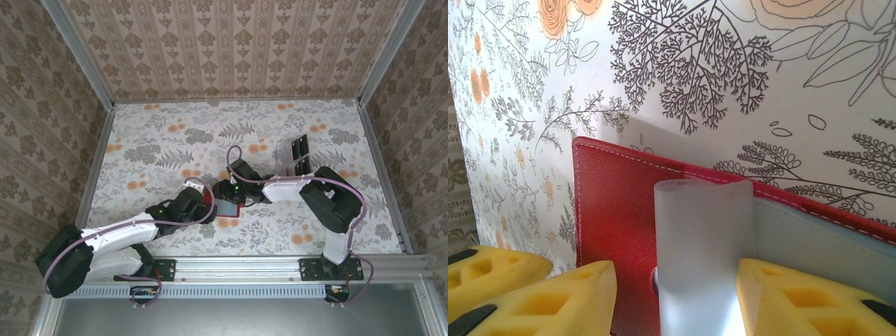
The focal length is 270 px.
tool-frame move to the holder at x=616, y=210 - left by 0.03 metres, then up by 0.00 metres, then forward by 0.04 metres
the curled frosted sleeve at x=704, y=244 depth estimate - 0.09 metres
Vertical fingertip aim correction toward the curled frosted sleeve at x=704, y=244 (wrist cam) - up
